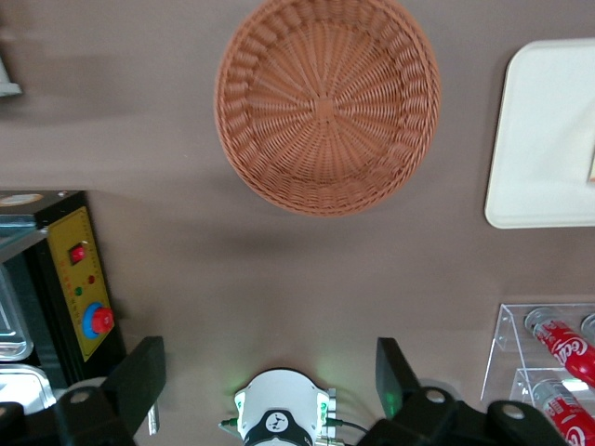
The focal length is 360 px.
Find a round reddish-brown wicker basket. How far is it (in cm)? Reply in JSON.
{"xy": [327, 95], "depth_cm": 50.2}
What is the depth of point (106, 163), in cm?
55.7
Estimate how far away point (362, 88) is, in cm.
49.7
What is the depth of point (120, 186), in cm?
57.1
